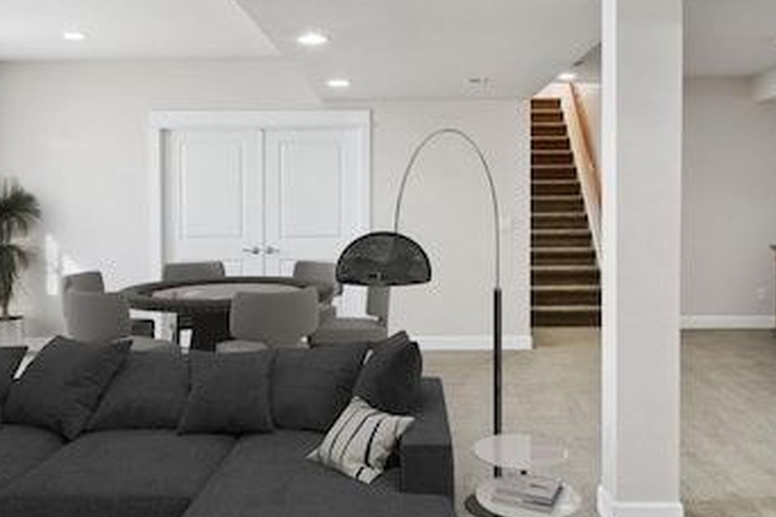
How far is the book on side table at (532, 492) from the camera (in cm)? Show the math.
Endpoints: (494, 480), (563, 492)
Real span ≈ 25.9 cm
Span in pixels = √((563 - 494)² + (492 - 480)²) = 70 px
Focal length ≈ 780 px
Depth = focal length × real span / span in pixels = 780 × 25.9 / 70 = 288.6 cm
